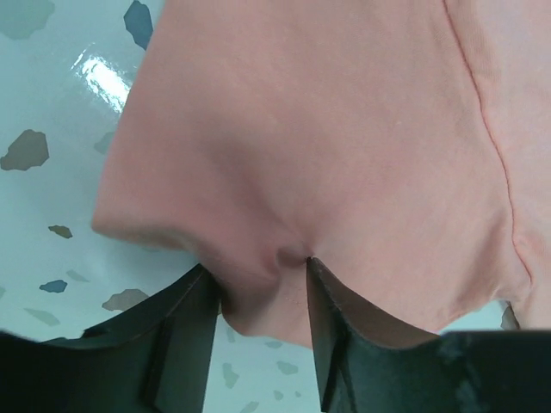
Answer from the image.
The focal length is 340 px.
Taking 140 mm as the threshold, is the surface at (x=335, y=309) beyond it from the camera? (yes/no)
no
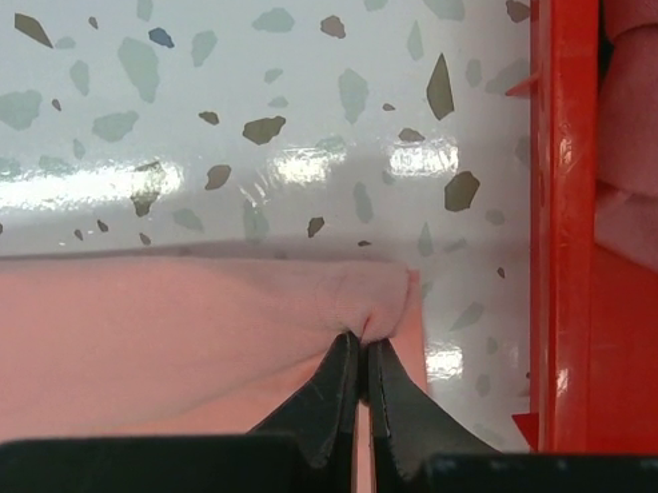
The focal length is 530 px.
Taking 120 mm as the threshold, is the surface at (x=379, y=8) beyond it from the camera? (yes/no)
yes
